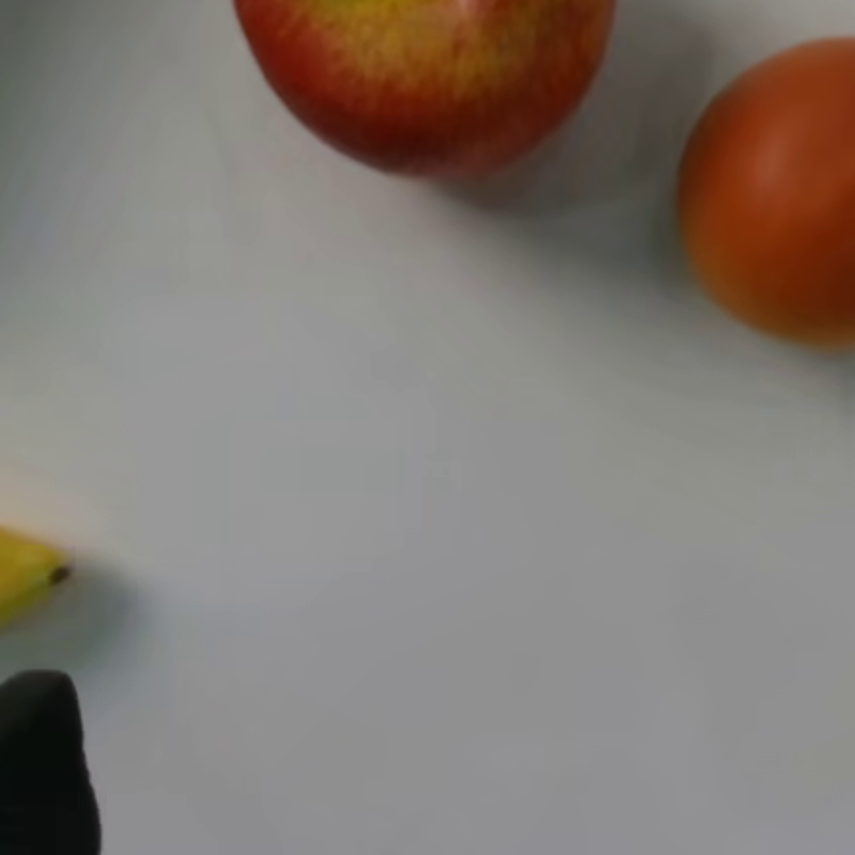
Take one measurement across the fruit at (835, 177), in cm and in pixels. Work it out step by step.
Physical size ≈ 6.2 cm
Edge pixels: (835, 39), (835, 346)
Size in pixels = 346 - 39 = 307 px
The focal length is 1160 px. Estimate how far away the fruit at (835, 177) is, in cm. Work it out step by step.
Depth = focal length × physical size / size in pixels = 1160 × 6.2 / 307 = 23.4 cm
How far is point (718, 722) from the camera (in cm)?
29.0
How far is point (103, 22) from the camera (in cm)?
28.8
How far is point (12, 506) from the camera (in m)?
0.301
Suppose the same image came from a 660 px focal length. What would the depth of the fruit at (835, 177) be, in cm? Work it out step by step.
Depth = focal length × physical size / size in pixels = 660 × 6.2 / 307 = 13.3 cm
